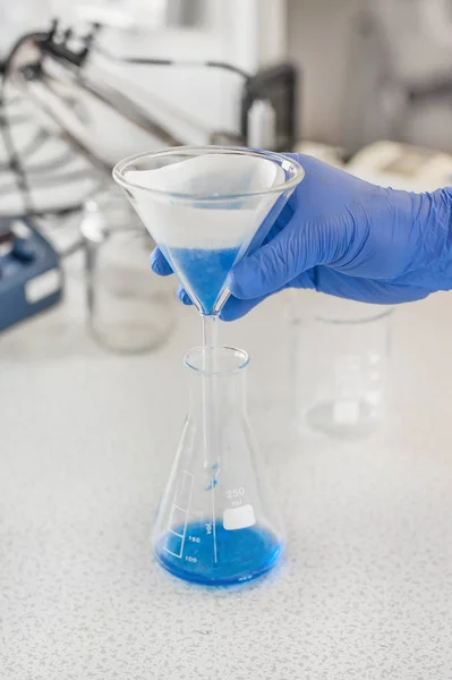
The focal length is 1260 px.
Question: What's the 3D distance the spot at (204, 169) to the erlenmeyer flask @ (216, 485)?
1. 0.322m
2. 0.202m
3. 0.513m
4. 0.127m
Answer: 2

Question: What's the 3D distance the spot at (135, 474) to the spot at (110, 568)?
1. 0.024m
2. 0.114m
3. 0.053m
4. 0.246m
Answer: 2

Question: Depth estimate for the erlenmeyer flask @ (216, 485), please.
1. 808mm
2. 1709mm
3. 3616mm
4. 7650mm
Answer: 1

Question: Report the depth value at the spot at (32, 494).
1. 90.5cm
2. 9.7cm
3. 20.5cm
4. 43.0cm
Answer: 1

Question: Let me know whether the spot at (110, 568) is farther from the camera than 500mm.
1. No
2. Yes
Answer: 2

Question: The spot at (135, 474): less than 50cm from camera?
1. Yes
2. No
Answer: 2

